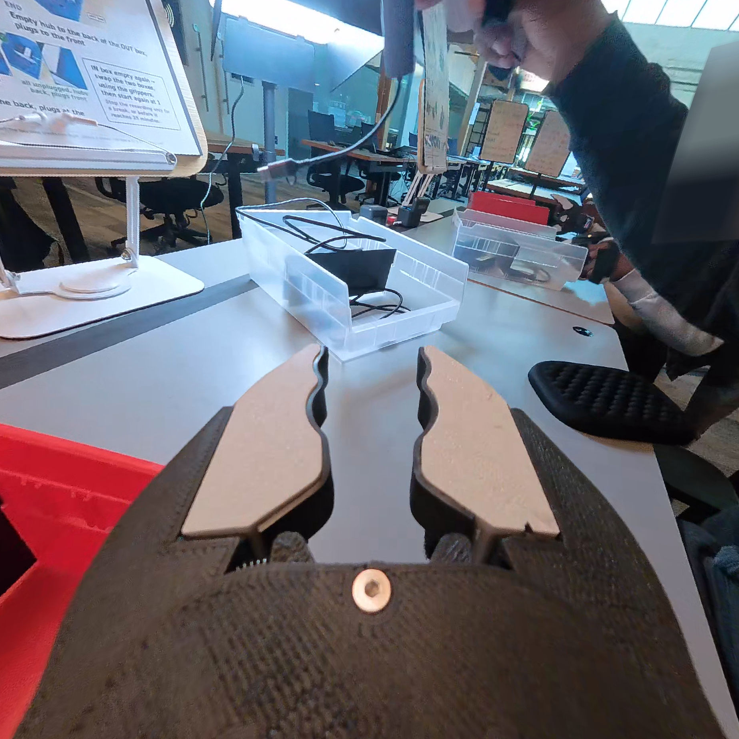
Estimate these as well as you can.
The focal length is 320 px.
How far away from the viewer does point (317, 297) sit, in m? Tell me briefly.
Approximately 0.381 m.
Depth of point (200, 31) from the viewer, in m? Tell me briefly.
3.962 m.
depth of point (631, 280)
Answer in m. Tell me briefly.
It's 0.702 m away.
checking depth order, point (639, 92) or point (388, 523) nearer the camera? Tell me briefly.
Going with point (388, 523).
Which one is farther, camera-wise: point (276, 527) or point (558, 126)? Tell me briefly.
Point (558, 126), I'd say.
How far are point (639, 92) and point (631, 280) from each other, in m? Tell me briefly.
Roughly 0.539 m in a straight line.
